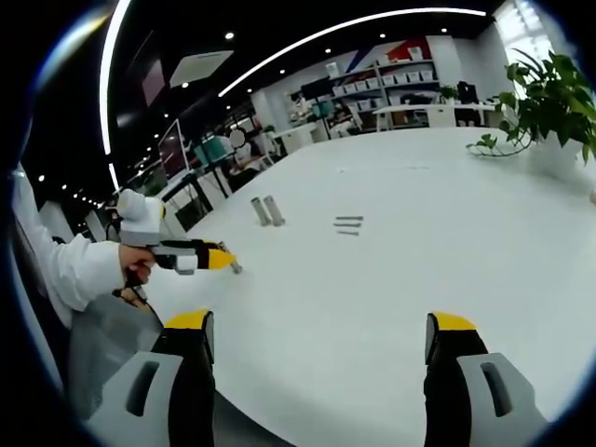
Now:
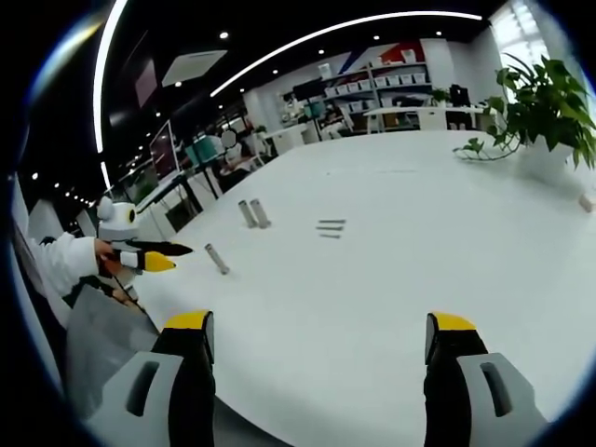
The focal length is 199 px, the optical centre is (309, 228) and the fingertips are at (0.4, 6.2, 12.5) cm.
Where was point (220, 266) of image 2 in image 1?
[232, 265]
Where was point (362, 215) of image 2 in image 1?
[377, 211]
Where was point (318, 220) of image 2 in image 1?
[336, 216]
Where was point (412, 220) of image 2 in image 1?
[428, 216]
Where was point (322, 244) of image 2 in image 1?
[338, 242]
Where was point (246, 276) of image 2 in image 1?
[259, 275]
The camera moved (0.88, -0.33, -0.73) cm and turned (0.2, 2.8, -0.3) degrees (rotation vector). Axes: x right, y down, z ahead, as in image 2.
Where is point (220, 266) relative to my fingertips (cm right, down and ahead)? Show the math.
Same point in image 1: (232, 265)
Lens distortion: small
Without the rotation = (232, 265) rotated by (-0.2, -2.8, 0.3) degrees = (220, 266)
Parallax in x = 220 − 220 = 0 px, too small to triangulate
Depth by eye ≈ 32.4 cm
Right of the camera ≈ -15.8 cm
Down from the camera ≈ 6.8 cm
Offset = (right, down, depth) − fingertips = (-15.8, 6.8, 32.4) − (0.4, 6.2, 12.5) = (-16.2, 0.6, 19.9) cm
If I closed now, would that point be between the fingertips? no
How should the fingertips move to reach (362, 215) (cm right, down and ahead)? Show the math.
Same point in image 1: (377, 211)
Lens distortion: small
Without the rotation = (377, 211) rotated by (-0.2, -2.8, 0.3) degrees = (366, 212)
Parallax in x = 366 − 362 = 4 px, too small to triangulate
Depth by eye ≈ 35.2 cm
Right of the camera ≈ 9.6 cm
Down from the camera ≈ -2.4 cm
Offset = (right, down, depth) − fingertips = (9.6, -2.4, 35.2) − (0.4, 6.2, 12.5) = (9.2, -8.6, 22.7) cm
If I closed now, would that point be between the fingertips? no
